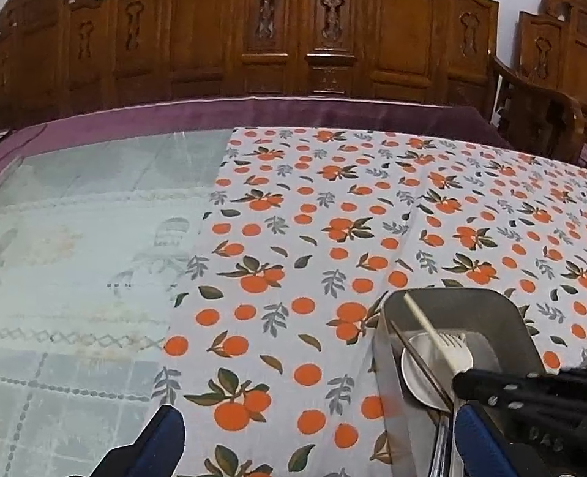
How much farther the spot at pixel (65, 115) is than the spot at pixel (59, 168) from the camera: 653mm.
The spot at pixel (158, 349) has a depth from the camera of 310mm.
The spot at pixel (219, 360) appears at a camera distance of 297mm.
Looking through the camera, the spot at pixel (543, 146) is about 844mm away.
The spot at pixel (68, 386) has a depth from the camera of 278mm.
